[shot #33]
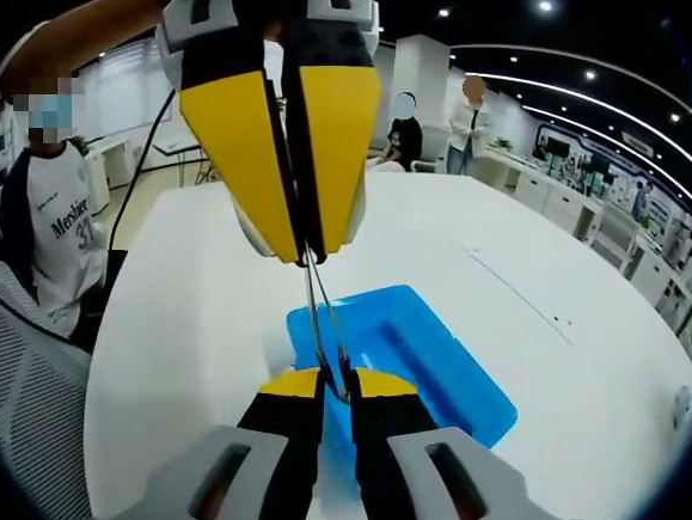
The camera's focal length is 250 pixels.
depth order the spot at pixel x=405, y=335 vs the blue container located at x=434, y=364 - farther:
spot at pixel x=405, y=335
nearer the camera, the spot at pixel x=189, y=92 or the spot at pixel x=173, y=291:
spot at pixel x=189, y=92
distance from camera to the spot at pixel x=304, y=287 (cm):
30.2
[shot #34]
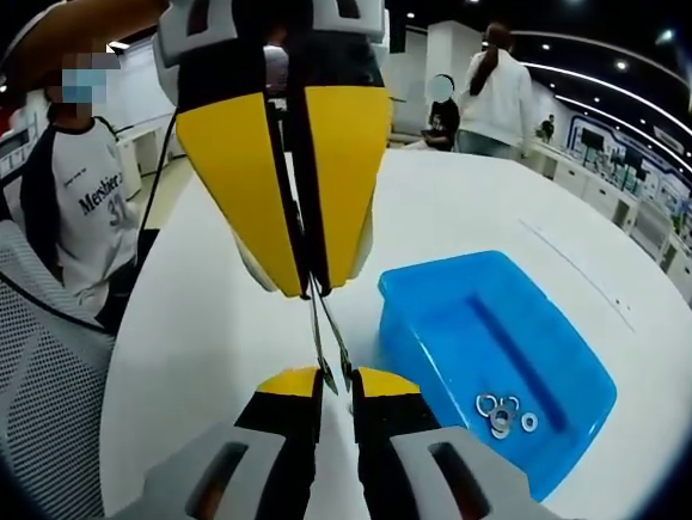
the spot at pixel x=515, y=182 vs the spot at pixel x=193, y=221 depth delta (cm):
26.4
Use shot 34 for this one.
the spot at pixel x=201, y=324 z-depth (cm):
18.0
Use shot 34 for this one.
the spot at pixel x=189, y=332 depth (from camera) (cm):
17.1
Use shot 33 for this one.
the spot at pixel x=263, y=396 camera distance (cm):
7.8
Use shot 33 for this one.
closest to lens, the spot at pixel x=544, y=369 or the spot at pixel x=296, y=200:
spot at pixel x=296, y=200
